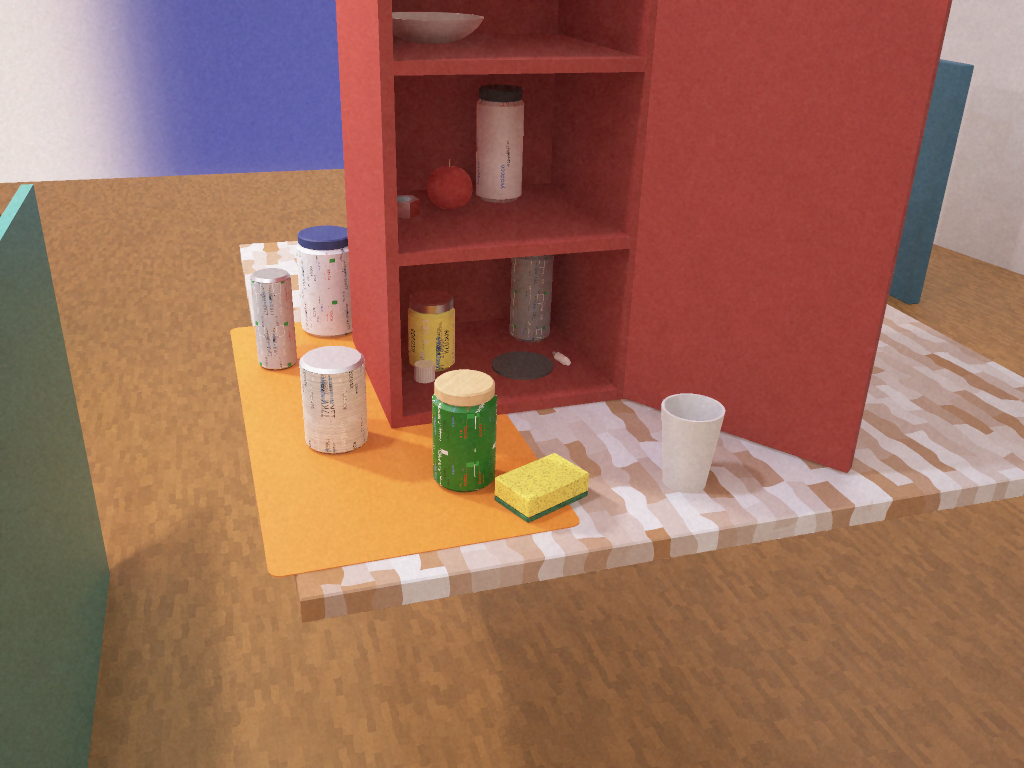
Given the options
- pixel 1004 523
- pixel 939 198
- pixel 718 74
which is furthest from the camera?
pixel 939 198

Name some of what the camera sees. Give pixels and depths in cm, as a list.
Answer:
- nut (408, 206): 118.2 cm

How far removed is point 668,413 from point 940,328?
2878mm

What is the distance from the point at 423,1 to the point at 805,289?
622mm

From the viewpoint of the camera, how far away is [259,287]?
1.24 metres

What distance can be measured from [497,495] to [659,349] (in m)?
0.31

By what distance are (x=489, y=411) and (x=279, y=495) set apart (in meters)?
0.25

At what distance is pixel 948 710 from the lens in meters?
1.74

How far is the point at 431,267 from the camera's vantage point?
4.525 feet

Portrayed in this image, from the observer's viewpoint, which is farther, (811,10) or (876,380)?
(876,380)

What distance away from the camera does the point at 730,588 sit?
204.7 cm

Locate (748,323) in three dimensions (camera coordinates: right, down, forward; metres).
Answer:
(0.277, -0.071, 1.090)

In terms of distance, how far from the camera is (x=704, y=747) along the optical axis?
5.383ft

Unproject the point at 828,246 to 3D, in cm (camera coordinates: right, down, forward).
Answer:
(34.1, -14.8, 100.1)

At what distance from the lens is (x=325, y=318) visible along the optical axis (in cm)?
138.0

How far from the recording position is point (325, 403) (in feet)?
3.46

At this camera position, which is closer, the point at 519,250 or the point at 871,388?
the point at 519,250

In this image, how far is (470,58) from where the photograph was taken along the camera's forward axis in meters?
1.00
